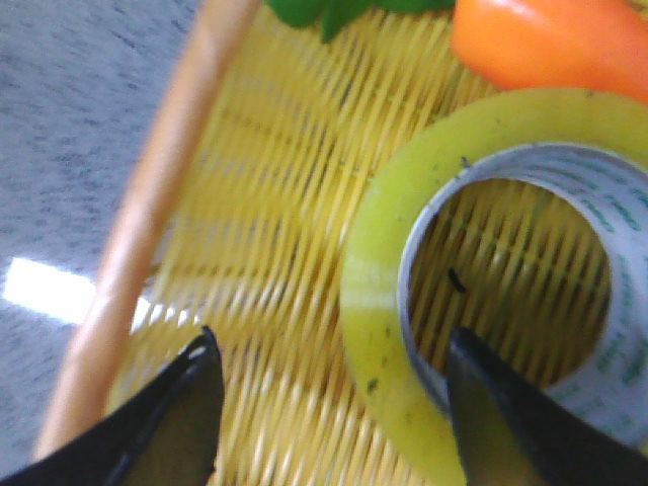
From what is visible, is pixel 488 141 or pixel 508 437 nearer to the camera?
pixel 508 437

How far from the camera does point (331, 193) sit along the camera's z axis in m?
0.181

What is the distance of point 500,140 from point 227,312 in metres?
0.103

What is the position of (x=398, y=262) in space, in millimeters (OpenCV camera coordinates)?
(18, 8, 126)

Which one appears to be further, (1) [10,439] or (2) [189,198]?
(1) [10,439]

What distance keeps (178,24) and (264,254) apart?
10.2 cm

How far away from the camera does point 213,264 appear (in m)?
0.167

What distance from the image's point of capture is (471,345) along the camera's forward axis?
10.1 centimetres

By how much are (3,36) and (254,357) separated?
0.547ft

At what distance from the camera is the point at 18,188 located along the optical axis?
20.0 cm

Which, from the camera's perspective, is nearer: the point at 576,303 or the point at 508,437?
the point at 508,437

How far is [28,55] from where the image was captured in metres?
0.203

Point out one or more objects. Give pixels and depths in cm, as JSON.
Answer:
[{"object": "orange carrot", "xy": [553, 42], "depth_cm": 14.7}, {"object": "tape", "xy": [377, 244], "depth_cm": 12.7}]

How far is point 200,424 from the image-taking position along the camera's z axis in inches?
3.76

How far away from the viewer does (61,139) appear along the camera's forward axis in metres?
0.200

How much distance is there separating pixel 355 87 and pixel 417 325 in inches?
3.56

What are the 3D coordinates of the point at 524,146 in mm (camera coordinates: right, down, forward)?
(51, -22, 129)

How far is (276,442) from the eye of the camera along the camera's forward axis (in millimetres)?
178
